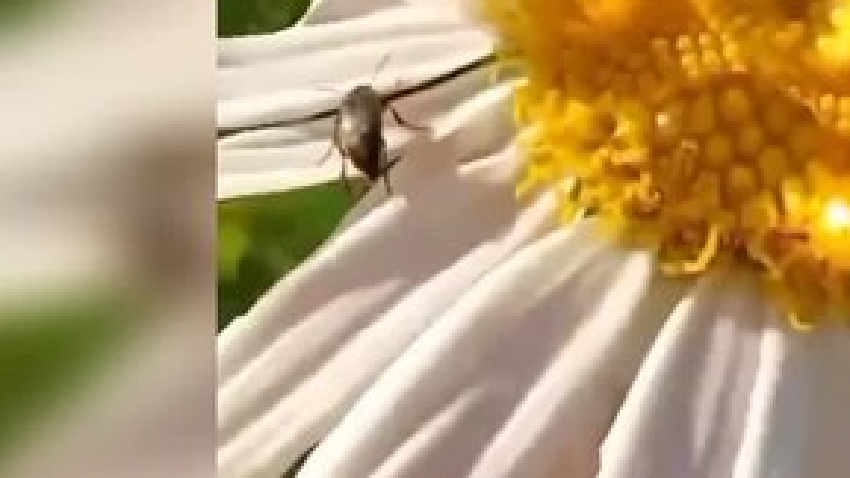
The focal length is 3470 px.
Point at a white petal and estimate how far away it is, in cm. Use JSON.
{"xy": [355, 317], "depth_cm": 13.4}
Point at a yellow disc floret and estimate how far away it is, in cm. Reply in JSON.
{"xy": [798, 42], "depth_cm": 13.4}
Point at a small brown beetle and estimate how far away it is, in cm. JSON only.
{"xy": [364, 134], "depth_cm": 13.4}
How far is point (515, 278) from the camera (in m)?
0.134
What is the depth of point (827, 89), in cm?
13.4
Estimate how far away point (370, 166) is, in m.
0.135
